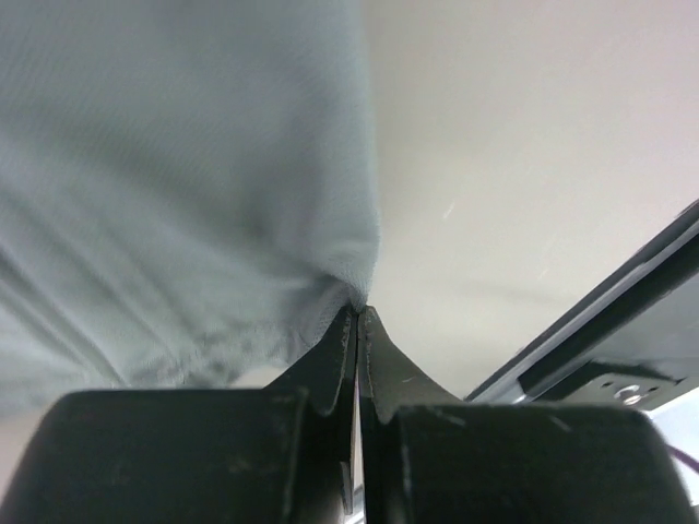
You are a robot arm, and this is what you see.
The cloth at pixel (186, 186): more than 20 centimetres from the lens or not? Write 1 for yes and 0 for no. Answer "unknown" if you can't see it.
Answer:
0
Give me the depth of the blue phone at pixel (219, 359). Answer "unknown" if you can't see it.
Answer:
unknown
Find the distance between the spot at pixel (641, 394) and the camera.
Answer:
About 27.2 centimetres.
